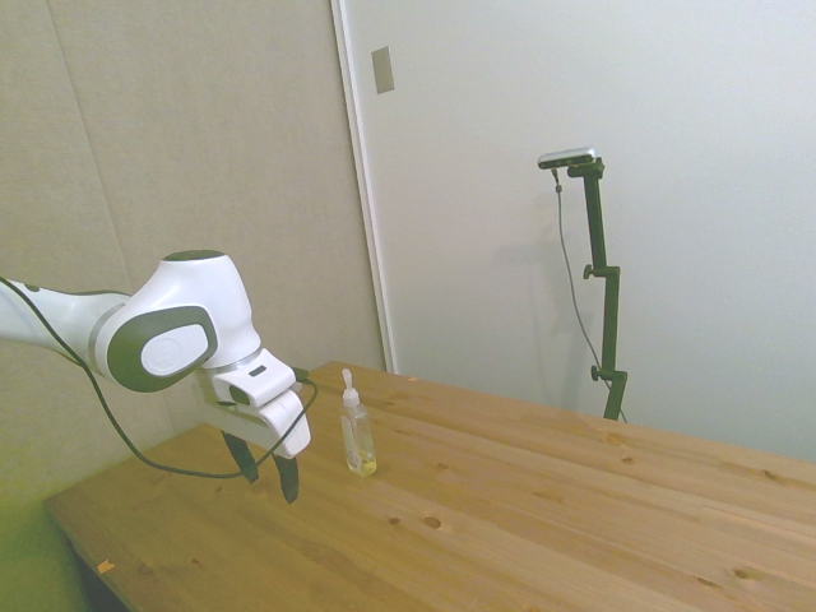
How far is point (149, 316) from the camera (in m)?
0.510
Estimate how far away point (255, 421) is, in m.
0.623
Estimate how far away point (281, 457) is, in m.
0.635
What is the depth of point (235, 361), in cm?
60.0
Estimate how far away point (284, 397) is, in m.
0.603
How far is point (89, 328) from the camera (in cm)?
53.6
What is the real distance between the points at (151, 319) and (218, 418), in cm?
22.4
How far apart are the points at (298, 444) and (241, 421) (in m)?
0.092
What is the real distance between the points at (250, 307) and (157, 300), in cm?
11.0
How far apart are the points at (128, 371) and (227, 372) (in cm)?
11.6
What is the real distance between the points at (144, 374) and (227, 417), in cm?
18.0
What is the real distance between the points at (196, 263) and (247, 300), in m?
0.077
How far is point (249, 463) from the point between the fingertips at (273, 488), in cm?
5.1
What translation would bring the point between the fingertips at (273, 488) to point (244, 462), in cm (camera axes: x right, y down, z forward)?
-4.3, -3.6, 0.5
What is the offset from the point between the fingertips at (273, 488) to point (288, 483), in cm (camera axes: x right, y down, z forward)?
3.3, -2.4, -4.7
